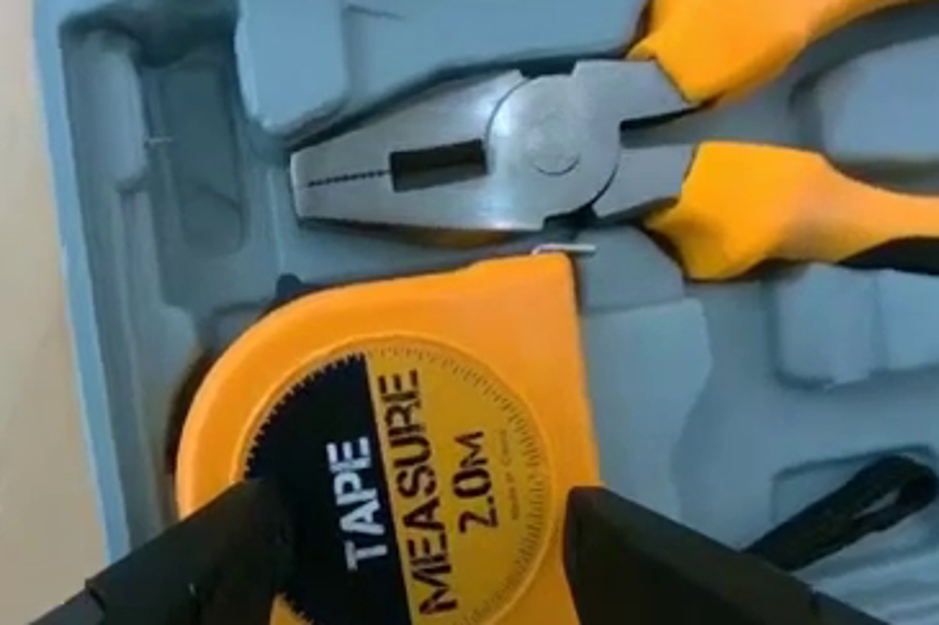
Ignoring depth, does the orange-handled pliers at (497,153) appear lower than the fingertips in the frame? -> No.
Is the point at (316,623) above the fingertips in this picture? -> No.
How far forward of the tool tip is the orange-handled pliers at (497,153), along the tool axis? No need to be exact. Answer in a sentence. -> Along the gripper's pointing direction, the orange-handled pliers at (497,153) lies ahead of the fingertips by 1in.
